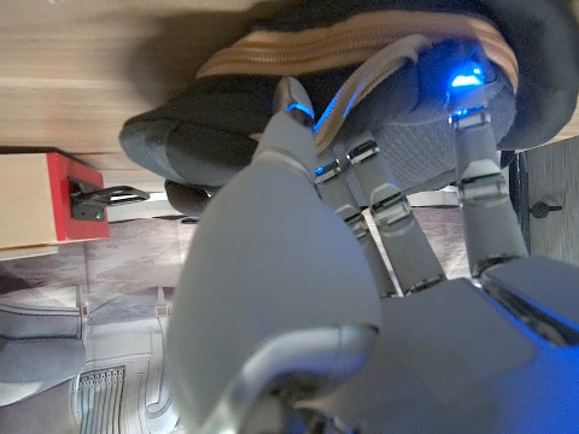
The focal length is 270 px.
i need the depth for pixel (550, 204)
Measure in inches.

Estimated at 57.3 inches.

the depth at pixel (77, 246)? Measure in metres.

About 0.695 metres from the camera.

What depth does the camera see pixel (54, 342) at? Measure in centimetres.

67.6 centimetres.

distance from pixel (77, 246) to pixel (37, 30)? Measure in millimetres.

697 millimetres

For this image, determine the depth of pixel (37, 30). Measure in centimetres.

14.2 centimetres.

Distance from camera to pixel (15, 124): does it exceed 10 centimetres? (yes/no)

yes

